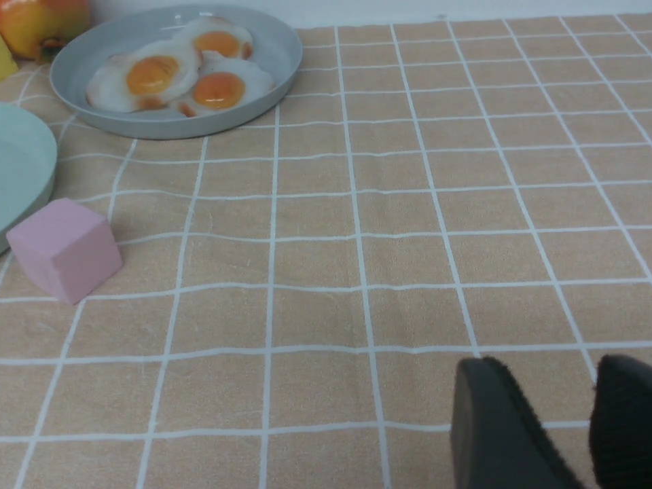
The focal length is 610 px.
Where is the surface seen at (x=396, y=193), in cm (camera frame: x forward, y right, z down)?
(36.8, 4.2, -3.0)

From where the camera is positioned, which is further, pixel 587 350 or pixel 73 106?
pixel 73 106

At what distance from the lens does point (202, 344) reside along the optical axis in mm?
286

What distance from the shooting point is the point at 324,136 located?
16.32 inches

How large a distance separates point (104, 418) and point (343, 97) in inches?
11.27

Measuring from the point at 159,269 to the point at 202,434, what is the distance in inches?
4.06

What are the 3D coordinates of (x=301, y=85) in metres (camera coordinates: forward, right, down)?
(0.466, -0.019, -0.120)

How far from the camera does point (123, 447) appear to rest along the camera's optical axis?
9.77 inches

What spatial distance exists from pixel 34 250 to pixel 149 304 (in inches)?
2.32

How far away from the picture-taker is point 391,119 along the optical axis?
429 millimetres

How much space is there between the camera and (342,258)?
32.8 centimetres

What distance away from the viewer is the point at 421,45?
509mm

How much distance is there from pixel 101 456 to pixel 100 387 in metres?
0.034

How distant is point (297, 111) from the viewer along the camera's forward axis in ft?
1.442

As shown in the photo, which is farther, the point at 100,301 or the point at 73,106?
the point at 73,106

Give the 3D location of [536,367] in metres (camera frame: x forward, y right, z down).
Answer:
(0.276, 0.093, 0.054)

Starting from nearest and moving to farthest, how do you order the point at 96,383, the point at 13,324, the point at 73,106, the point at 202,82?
the point at 96,383 < the point at 13,324 < the point at 73,106 < the point at 202,82

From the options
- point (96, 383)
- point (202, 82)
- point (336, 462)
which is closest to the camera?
point (336, 462)

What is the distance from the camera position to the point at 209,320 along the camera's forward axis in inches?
11.68

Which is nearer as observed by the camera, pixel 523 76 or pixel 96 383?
pixel 96 383

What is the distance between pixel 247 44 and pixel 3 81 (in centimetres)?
19.3

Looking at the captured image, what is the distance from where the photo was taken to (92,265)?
0.306 meters

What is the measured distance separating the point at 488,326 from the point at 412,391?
2.10 inches
